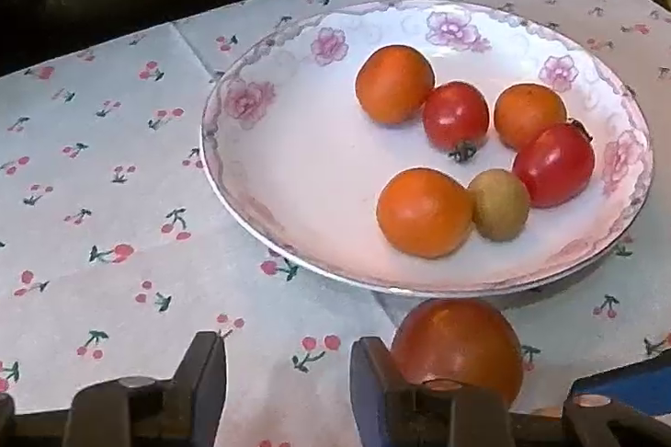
Q: Of two statements, 'the dark red tomato located at [558, 165] is left of the centre' and 'the dark red tomato located at [558, 165] is right of the centre', which is false, the second or the first?
A: the first
Q: If image x increased to the left instead, would the x of the small orange located at [426, 211] minus the x of the dark red tomato located at [558, 165] be negative or positive?
A: positive
